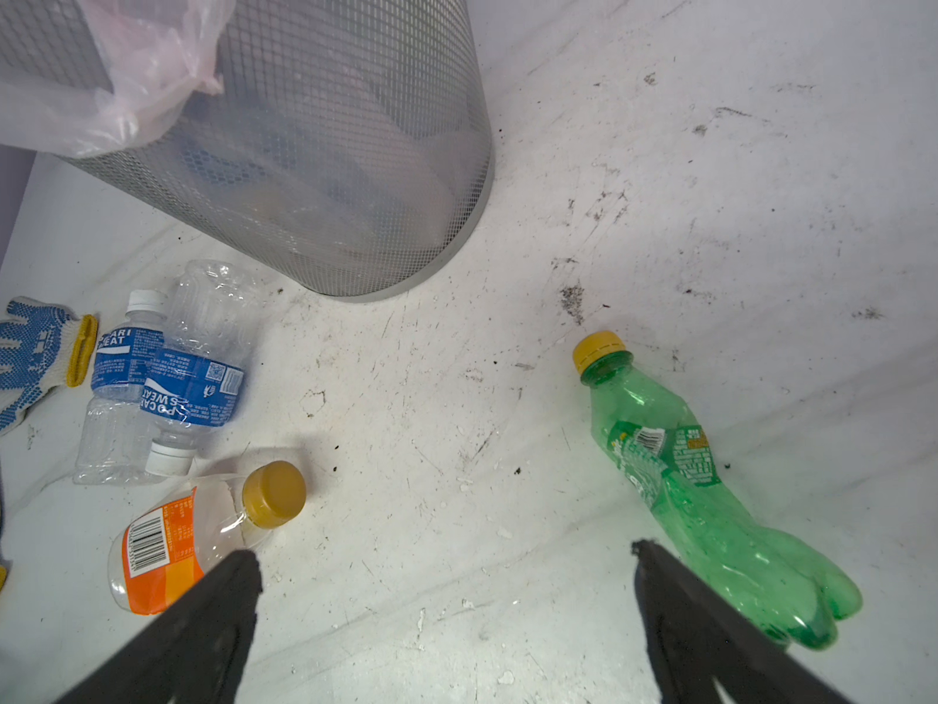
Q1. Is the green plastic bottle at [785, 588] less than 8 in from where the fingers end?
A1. yes

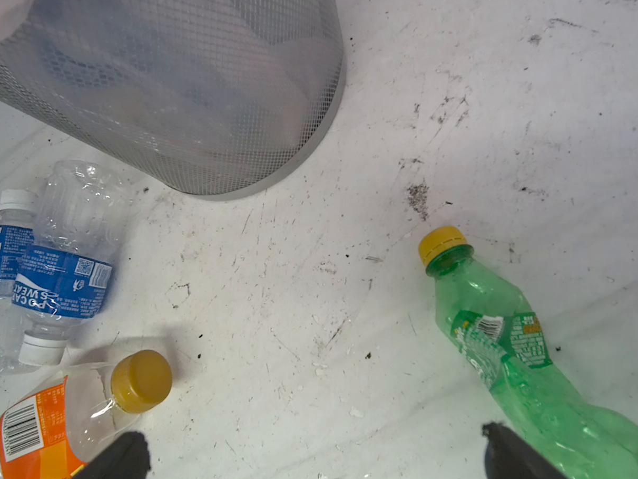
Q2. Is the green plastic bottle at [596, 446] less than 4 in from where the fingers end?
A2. no

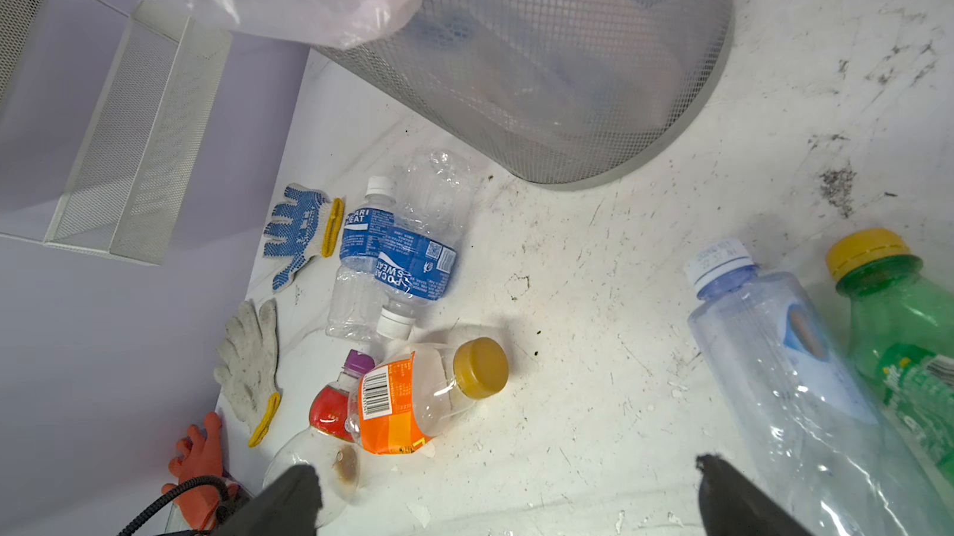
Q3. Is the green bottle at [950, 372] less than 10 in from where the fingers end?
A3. yes

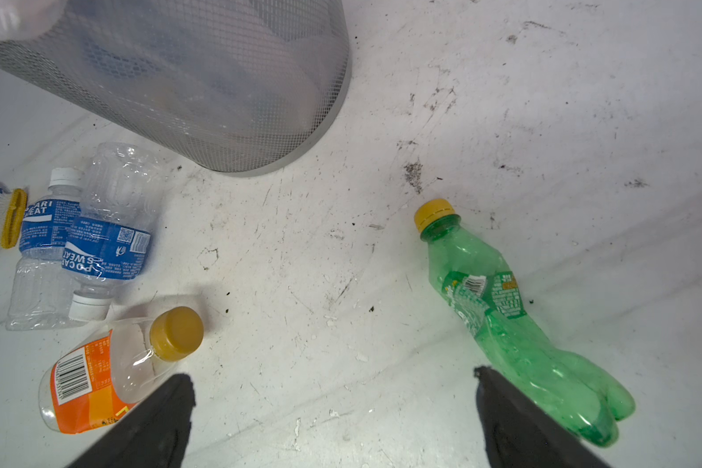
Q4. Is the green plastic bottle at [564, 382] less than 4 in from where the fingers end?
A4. no

